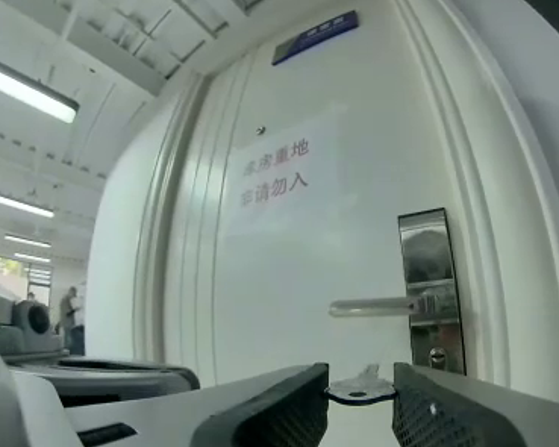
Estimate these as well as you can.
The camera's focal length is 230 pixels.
**Distance to the point at (282, 347) exceeds distance to the point at (390, 309) by how much? [centimeters]**
13.0 centimeters, approximately.

**Distance to the point at (235, 293) exceeds distance to the point at (331, 246) by how much? [centimeters]**
11.7 centimeters, approximately.

**Distance to the point at (273, 78) exceeds distance to the point at (299, 270) by how much? [centimeters]**
27.3 centimeters, approximately.

**How far does the point at (273, 78) sit from the point at (331, 246)? [centimeters]**
Best guess: 56.8 centimeters.

**What's the distance between the point at (299, 270) and the point at (235, 293)? [centimeters]**
Around 16.7 centimeters, point to point.

**what depth is the point at (464, 306) at
[centimeters]**
The camera is 19.9 centimeters from the point at (464, 306).

